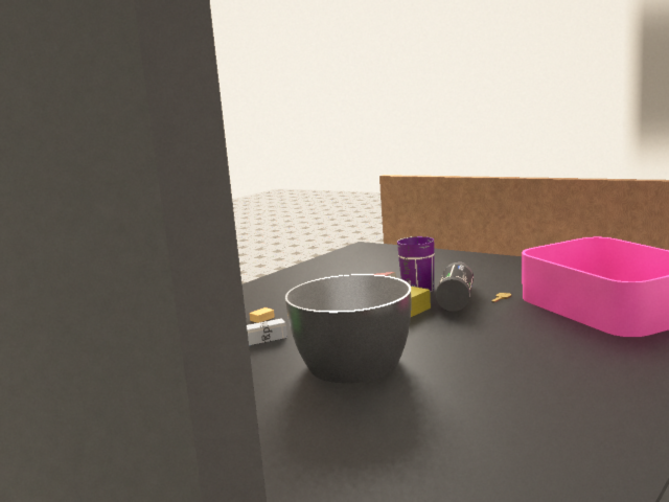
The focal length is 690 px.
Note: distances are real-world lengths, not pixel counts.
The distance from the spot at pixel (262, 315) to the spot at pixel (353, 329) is 32.7 centimetres.
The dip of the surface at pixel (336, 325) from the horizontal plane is 87°.
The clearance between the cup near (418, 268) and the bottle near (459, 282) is 1.7 centimetres.
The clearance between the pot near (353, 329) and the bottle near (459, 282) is 16.1 centimetres.
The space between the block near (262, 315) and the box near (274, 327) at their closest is 7.1 centimetres.
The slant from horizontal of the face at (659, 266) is 90°.
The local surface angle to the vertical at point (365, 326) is 4°.
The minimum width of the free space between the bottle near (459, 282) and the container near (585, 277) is 8.0 centimetres.
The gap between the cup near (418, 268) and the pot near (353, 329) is 22.7 centimetres.
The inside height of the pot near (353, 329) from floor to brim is 9.8 centimetres.
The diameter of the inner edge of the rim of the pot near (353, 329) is 15.8 centimetres.
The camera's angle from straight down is 77°.
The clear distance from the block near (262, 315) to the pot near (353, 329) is 17.5 centimetres.
